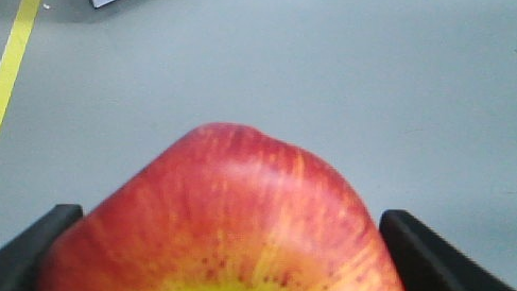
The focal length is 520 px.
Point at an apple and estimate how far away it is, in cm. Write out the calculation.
Location: (237, 266)
Opposite edges: (47, 254), (388, 254)
Size in the image = 388 - 47 = 341 px
Actual size ~ 6.2 cm
Depth = focal length * actual size / size in the image = 520 * 6.2 / 341 = 9.5 cm
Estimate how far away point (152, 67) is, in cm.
135.8
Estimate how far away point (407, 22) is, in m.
1.42
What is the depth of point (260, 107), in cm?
128.7
